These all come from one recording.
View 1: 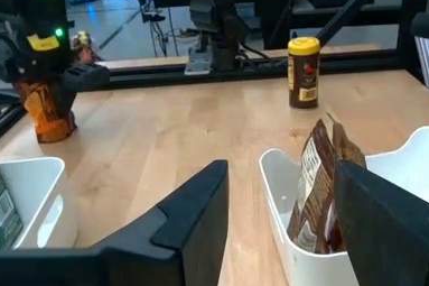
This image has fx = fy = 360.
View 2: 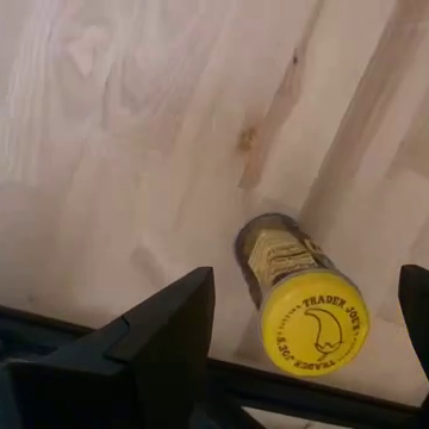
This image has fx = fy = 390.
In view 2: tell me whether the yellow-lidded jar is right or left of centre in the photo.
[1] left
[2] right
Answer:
2
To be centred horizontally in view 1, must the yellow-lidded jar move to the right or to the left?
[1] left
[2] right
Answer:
1
